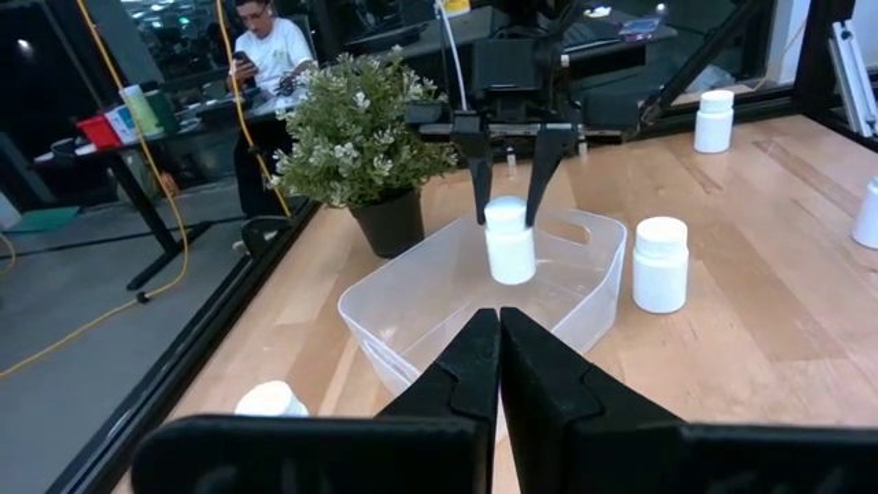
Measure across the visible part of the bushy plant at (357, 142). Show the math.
Real size ≈ 14.0 cm
Opposite edges: (338, 61), (372, 204)
Size in pixels = √((372 - 338)² + (204 - 61)²) = 147 px
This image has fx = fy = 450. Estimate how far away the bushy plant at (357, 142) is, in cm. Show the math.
Distance from the camera = focal length × real size / size in pixels = 450 × 14.0 / 147 = 42.9 cm
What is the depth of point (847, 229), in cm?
39.2
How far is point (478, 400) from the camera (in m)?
0.062
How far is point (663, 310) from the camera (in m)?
0.355
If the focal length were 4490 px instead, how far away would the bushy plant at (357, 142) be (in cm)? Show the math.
Distance from the camera = focal length × real size / size in pixels = 4490 × 14.0 / 147 = 427.6 cm
